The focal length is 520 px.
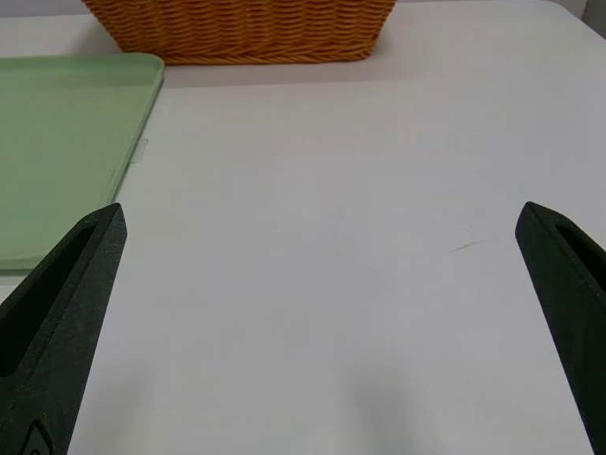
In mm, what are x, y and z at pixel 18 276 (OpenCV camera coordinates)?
(-148, 25, 259)

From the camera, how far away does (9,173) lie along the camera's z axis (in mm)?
330

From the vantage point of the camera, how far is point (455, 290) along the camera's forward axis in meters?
0.252

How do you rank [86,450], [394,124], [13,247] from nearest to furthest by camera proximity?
1. [86,450]
2. [13,247]
3. [394,124]

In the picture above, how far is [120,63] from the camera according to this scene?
448 millimetres

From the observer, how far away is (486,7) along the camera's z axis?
57.1 cm

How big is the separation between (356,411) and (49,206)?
219 mm

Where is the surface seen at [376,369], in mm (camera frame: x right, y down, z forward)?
(31, 60, 217)

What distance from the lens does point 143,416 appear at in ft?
0.654

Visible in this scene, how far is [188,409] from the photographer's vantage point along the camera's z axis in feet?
0.663

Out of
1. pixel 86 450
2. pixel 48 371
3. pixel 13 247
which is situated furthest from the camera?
pixel 13 247

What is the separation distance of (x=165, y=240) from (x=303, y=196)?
8.6 cm

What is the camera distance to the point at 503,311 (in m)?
0.242

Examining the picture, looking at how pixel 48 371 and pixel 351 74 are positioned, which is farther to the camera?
pixel 351 74

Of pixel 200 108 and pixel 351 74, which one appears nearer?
pixel 200 108

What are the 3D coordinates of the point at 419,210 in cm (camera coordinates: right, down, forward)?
(6.7, -1.0, 30.1)

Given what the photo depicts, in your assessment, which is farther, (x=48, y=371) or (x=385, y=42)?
(x=385, y=42)

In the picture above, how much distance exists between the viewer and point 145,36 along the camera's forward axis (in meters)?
0.435

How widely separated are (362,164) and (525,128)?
126mm

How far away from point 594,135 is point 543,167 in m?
0.062

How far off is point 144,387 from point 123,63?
33.2 centimetres

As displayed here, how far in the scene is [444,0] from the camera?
1.934 ft

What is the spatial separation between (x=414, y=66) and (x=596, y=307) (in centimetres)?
39.7
